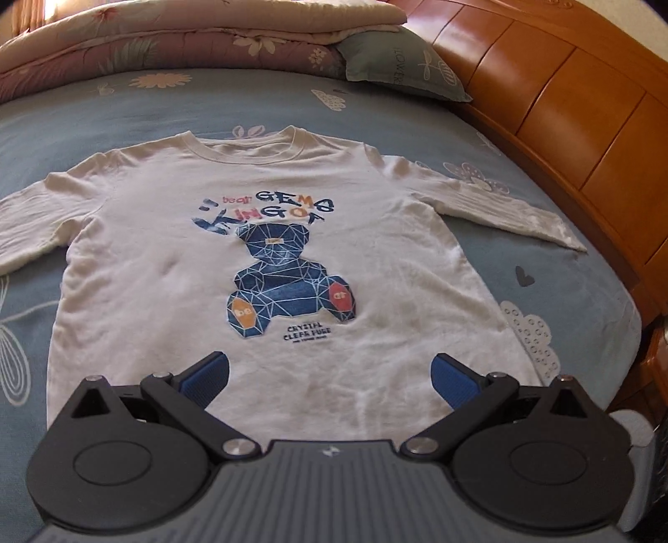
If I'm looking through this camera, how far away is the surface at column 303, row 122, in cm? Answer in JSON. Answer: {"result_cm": 48.5}
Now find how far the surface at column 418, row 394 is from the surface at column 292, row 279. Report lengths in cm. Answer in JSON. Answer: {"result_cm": 13.9}
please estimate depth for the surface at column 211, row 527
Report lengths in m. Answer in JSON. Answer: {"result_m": 0.036}
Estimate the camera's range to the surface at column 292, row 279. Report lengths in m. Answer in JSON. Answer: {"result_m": 0.261}
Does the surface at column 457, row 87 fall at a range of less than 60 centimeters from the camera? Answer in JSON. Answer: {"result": false}
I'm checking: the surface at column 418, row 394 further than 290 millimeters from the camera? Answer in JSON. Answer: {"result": false}
